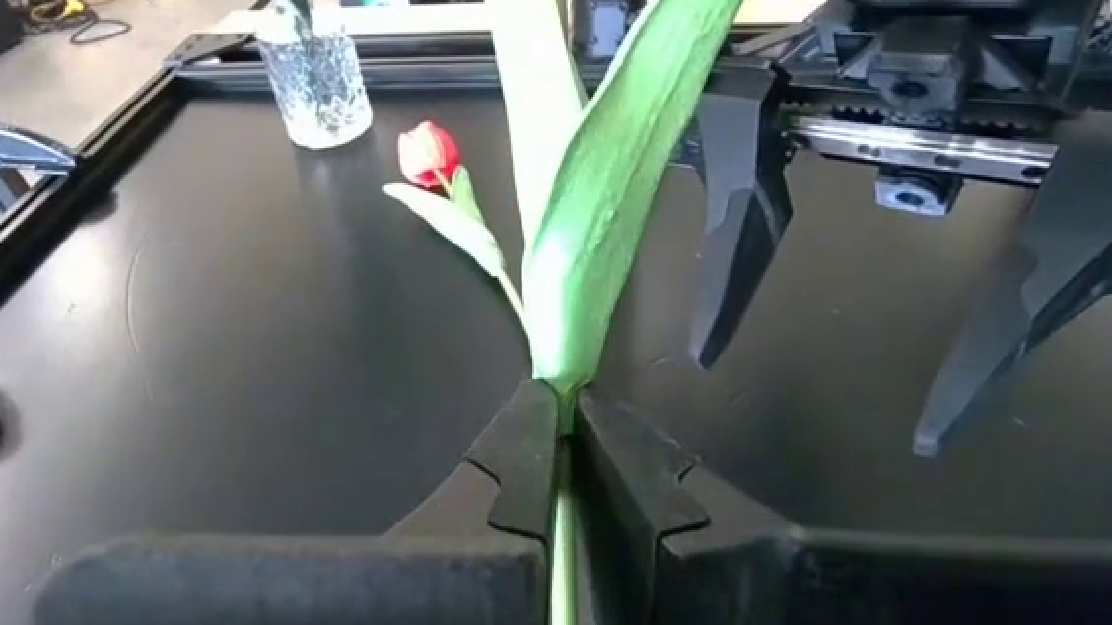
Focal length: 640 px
If someone at the camera is told to take the rightmost of the two, which do they pick, the vase or the long leaf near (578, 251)?
the long leaf
To put the vase at the image centre by turning the camera, should the camera turn right or left?
left
With a gradient filter shading the upper part of the frame, which of the vase or the long leaf receives heavier shading?
the vase
